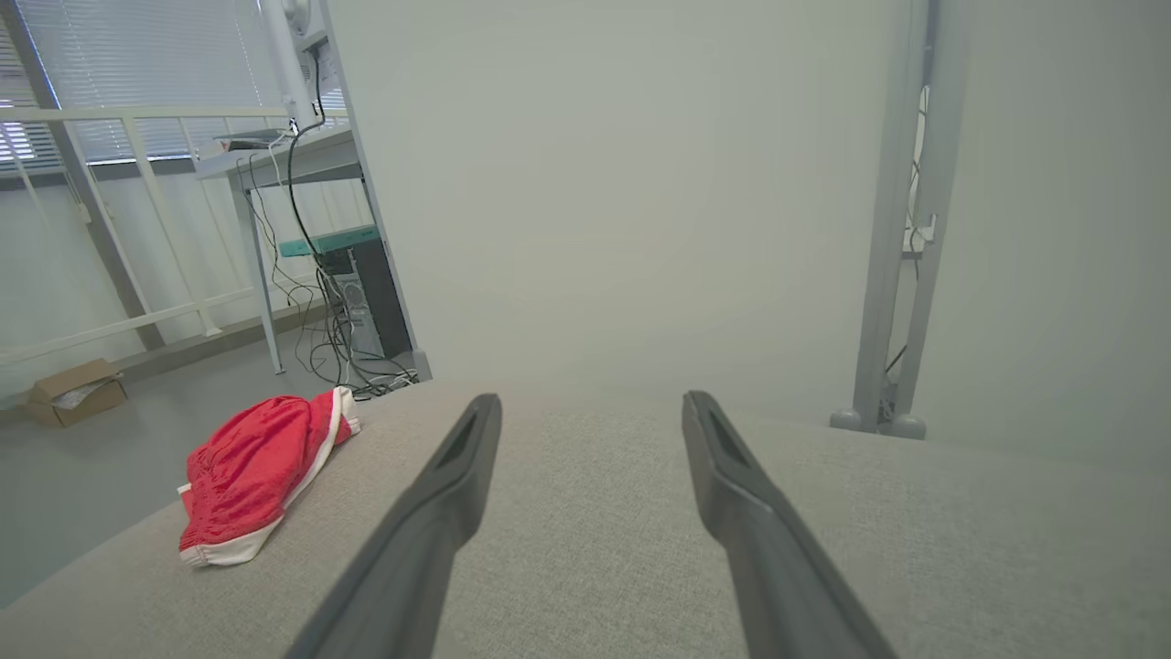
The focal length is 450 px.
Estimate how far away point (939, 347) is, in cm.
55.7
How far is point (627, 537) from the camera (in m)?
0.271
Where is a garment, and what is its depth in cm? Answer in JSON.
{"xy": [253, 468], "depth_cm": 34.8}
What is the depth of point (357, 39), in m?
0.888
